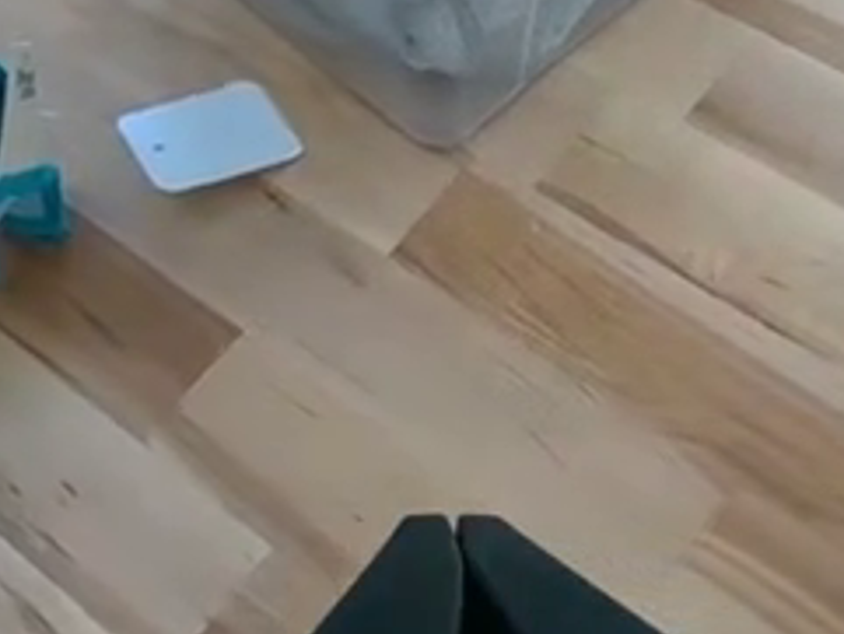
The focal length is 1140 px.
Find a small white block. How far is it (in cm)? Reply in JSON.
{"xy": [215, 131], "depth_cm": 36.3}
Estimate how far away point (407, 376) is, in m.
0.32
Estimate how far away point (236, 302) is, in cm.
33.8
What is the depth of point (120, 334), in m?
0.34
